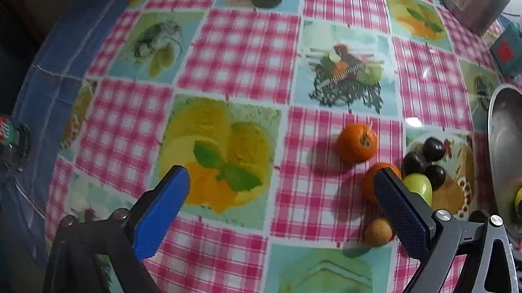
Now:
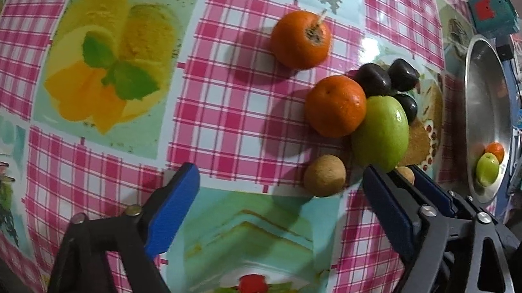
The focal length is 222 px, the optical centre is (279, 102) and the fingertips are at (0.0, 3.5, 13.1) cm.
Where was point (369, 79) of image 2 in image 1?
[408, 161]
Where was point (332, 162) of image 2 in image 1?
[383, 222]
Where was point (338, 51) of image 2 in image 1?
[384, 142]
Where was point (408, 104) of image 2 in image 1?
[437, 172]
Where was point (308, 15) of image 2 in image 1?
[360, 128]
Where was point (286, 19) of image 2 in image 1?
[345, 132]
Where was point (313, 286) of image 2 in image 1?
out of view
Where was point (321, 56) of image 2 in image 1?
[371, 153]
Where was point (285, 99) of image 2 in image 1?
[349, 184]
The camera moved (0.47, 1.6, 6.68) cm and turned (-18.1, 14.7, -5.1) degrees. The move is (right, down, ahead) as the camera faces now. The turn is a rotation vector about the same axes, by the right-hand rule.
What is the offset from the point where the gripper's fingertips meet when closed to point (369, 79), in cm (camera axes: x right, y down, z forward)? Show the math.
Match in image 1: (408, 161)
Lens distortion: too large to triangulate
Depth by eye ≈ 13.9 cm
Right of the camera ≈ 6.0 cm
Down from the camera ≈ -1.5 cm
Offset = (right, down, depth) - fingertips = (6.0, -1.5, 13.9) - (0.0, 3.5, 13.1) = (6.0, -5.0, 0.8) cm
Would closing now pinch that exact spot? no
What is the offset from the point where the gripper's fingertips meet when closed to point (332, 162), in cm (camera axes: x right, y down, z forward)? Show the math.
Match in image 1: (383, 222)
Lens distortion: too large to triangulate
Depth by eye ≈ 11.8 cm
Right of the camera ≈ 2.9 cm
Down from the camera ≈ 3.4 cm
Offset = (right, down, depth) - fingertips = (2.9, 3.4, 11.8) - (0.0, 3.5, 13.1) = (2.9, -0.1, -1.3) cm
Would closing now pinch that exact spot? maybe
